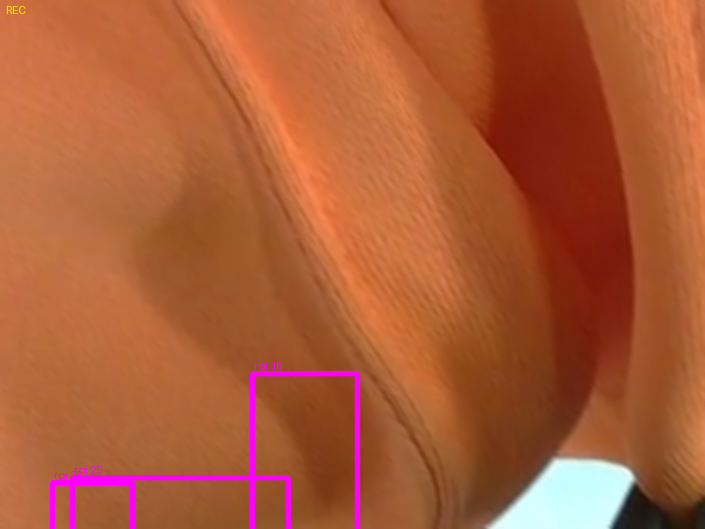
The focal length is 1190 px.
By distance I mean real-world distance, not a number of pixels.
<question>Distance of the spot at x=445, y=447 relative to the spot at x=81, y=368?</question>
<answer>approx. 4.2 centimetres</answer>
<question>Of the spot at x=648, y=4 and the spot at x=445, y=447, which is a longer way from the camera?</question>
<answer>the spot at x=445, y=447</answer>
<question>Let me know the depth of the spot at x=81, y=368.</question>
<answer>approx. 14.4 centimetres</answer>
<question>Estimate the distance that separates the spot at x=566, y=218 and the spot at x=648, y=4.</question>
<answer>approx. 3.4 centimetres</answer>
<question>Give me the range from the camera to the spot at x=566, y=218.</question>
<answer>approx. 13.4 centimetres</answer>
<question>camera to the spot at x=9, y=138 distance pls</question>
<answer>approx. 14.3 centimetres</answer>
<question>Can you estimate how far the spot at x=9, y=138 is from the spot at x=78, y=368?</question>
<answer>approx. 2.6 centimetres</answer>
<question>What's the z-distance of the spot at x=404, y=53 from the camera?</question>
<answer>approx. 12.8 centimetres</answer>
